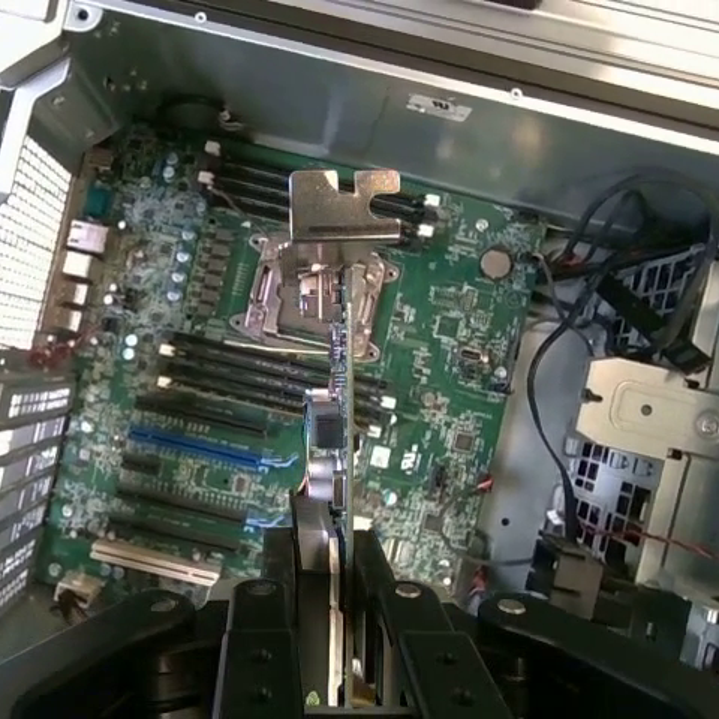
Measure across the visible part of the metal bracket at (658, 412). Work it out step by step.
Real size ≈ 4.8 cm
Edge pixels: (648, 456), (668, 370)
Size in the image = √((668 - 648)² + (456 - 370)²) = 88 px
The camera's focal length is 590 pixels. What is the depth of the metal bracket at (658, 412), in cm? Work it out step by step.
Depth = focal length × real size / size in the image = 590 × 4.8 / 88 = 32.2 cm
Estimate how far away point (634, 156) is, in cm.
27.6
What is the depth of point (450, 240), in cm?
39.6
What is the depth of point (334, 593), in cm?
13.8
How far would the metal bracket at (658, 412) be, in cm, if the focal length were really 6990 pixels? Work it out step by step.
Depth = focal length × real size / size in the image = 6990 × 4.8 / 88 = 381.3 cm
